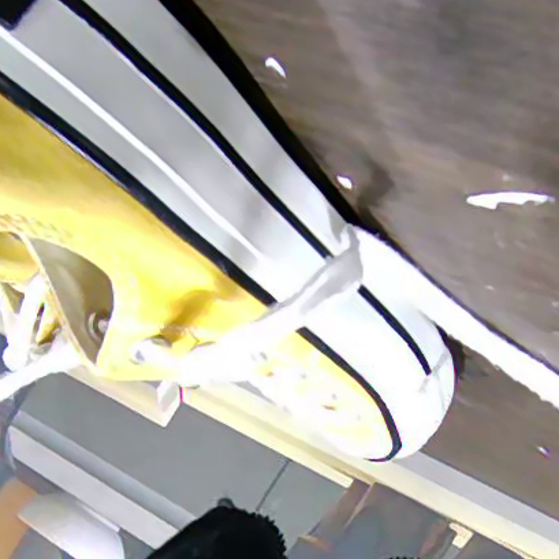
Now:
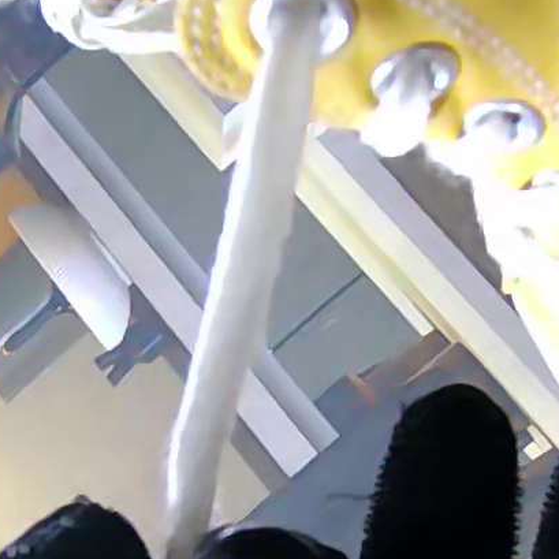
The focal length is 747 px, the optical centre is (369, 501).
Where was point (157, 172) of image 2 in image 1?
[119, 443]
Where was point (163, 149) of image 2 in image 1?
[118, 425]
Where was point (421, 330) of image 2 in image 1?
[345, 484]
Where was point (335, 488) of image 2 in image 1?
out of view
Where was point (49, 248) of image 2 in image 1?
[52, 524]
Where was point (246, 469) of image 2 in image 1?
out of view
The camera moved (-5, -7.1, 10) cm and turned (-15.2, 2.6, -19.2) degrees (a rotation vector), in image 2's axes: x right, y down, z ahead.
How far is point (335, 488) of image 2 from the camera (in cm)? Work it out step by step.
Same point in image 1: out of view, so can't triangulate
Estimated depth ≈ 49.1 cm
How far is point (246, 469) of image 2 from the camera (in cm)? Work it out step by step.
Same point in image 1: out of view, so can't triangulate
Estimated depth ≈ 50.7 cm
